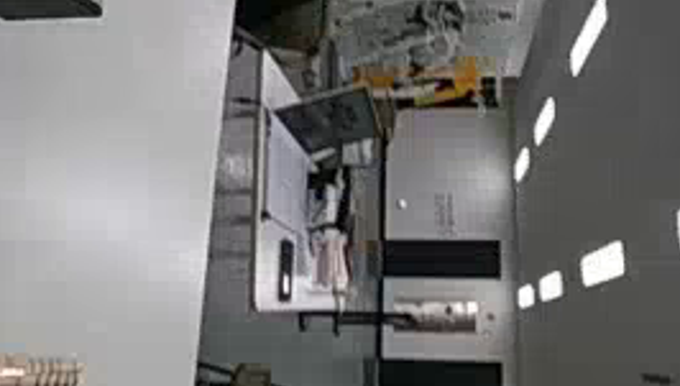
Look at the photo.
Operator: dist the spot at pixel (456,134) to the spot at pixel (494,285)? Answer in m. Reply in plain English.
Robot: The actual distance between the spot at pixel (456,134) and the spot at pixel (494,285) is close to 2.726 m.
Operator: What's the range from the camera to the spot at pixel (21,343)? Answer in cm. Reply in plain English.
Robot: The camera sees the spot at pixel (21,343) at a depth of 40.6 cm.
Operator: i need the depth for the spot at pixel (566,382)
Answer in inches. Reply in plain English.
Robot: The distance from the camera to the spot at pixel (566,382) is 246.2 in.
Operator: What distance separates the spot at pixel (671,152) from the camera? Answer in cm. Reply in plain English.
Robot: In camera coordinates, the spot at pixel (671,152) has a depth of 371.3 cm.
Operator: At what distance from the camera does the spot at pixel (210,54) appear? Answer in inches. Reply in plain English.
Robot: From the viewpoint of this photo, the spot at pixel (210,54) is 27.9 in away.
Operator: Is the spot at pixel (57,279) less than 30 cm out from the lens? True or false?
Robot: False
